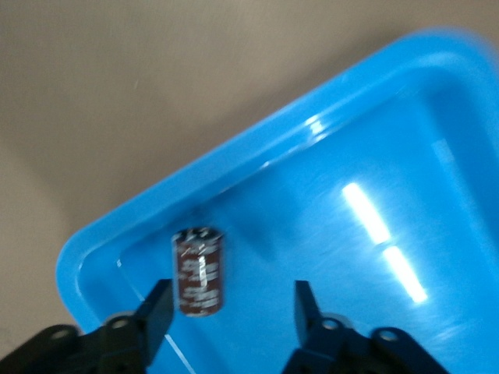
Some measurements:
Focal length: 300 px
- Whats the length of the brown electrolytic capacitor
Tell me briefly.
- The estimated length of the brown electrolytic capacitor is 4.8 centimetres.
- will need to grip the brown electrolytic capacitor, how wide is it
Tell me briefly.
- Measured across, the brown electrolytic capacitor comes to 2.5 centimetres.
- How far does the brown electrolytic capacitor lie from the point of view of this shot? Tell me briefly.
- The brown electrolytic capacitor has a depth from the camera of 16.0 centimetres.
